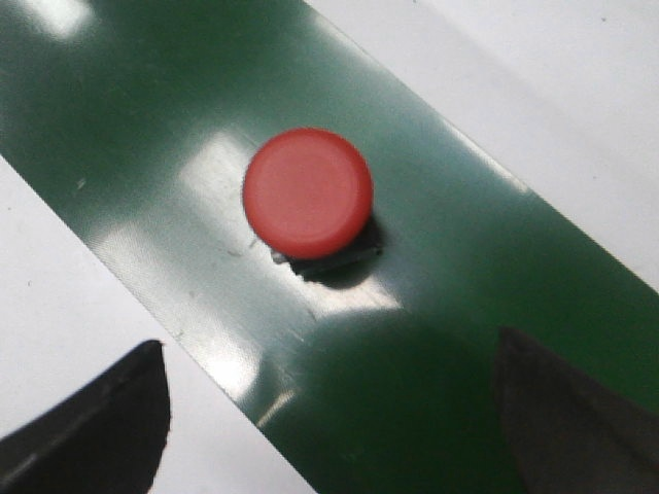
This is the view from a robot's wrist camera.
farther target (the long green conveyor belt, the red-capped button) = long green conveyor belt
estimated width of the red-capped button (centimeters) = 3.5
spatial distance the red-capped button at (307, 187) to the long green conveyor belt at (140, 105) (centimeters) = 12.8
